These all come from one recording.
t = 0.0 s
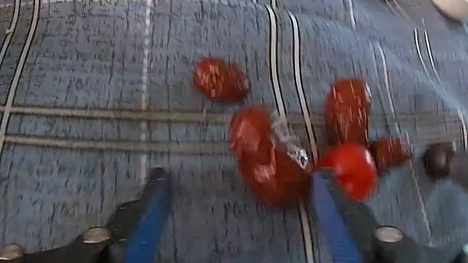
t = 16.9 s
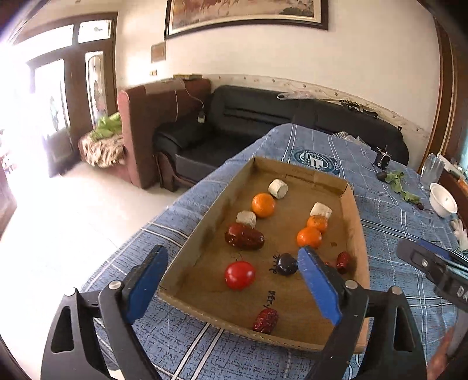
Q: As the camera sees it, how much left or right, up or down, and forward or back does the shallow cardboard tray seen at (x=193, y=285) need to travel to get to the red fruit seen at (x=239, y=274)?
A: right by 4.9 cm, up by 1.9 cm and back by 0.9 cm
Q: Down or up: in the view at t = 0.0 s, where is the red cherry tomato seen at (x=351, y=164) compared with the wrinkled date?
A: down
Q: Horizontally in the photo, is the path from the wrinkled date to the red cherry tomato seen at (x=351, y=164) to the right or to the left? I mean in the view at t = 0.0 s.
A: right
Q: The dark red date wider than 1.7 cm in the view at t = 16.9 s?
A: yes
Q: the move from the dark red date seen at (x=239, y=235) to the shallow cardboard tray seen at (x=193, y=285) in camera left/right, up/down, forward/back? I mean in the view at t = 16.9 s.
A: left by 5.0 cm, down by 5.1 cm and back by 3.3 cm
